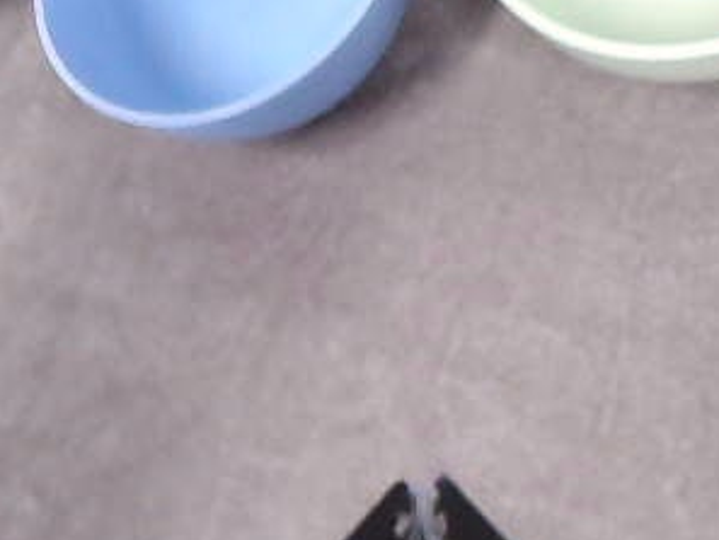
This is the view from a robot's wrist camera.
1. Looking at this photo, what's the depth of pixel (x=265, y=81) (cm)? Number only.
41
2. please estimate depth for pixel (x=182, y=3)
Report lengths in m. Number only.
0.43
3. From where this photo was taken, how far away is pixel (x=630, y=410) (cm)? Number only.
32
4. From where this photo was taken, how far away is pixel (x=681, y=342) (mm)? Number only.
317
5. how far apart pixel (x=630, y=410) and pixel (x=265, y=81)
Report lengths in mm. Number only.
182
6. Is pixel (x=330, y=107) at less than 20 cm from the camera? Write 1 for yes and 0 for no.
0
